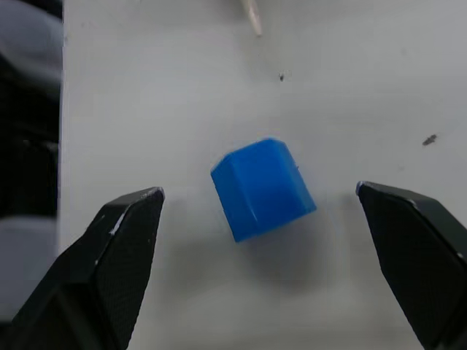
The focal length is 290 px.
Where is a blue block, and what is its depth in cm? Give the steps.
Location: (263, 188)
Edges: (245, 147), (277, 227)
Apparent size = √((277 - 245)² + (227 - 147)²) = 86 px
True size ≈ 3.0 cm
Depth = focal length × true size / apparent size = 290 × 3.0 / 86 = 10.1 cm
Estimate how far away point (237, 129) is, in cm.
12.8
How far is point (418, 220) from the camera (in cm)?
6.8
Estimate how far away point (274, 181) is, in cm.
9.7
